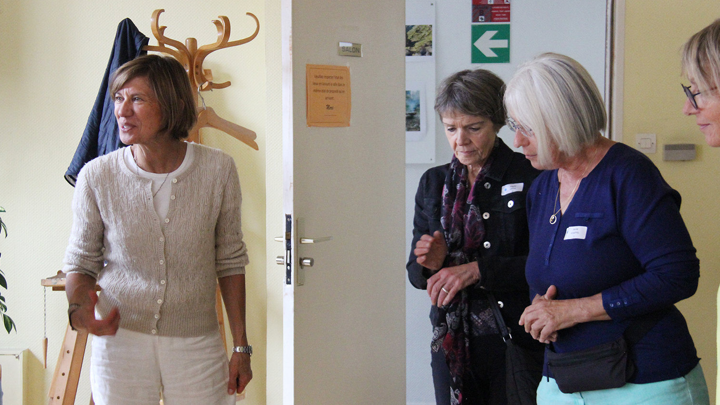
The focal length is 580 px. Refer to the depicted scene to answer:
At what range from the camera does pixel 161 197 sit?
153 centimetres

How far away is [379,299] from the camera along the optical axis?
2.22 metres

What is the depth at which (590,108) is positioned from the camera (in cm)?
132

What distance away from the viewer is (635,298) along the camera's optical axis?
1197mm

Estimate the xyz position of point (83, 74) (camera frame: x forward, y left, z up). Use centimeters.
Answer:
(294, 141, 65)

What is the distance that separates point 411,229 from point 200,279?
1.99m

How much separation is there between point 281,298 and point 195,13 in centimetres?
150

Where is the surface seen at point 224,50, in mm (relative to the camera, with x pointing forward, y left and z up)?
(2909, 685, 769)

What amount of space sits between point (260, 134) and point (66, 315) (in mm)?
1373

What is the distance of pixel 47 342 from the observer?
9.55 feet

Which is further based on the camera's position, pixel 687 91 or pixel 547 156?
pixel 547 156

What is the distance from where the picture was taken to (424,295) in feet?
10.7

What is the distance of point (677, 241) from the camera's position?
1178 mm

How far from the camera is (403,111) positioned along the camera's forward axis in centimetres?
233

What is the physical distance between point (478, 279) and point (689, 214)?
134 cm

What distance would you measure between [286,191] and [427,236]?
0.46m

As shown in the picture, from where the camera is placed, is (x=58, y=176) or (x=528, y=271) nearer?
(x=528, y=271)

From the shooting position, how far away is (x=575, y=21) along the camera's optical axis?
303cm

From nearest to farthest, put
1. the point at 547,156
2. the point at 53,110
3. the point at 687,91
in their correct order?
1. the point at 687,91
2. the point at 547,156
3. the point at 53,110

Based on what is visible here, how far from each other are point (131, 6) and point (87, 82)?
1.47ft

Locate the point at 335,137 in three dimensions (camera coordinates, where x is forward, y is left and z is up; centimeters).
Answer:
(197, 8, 22)

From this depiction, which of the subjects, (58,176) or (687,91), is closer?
(687,91)

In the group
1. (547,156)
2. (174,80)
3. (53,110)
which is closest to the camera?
(547,156)
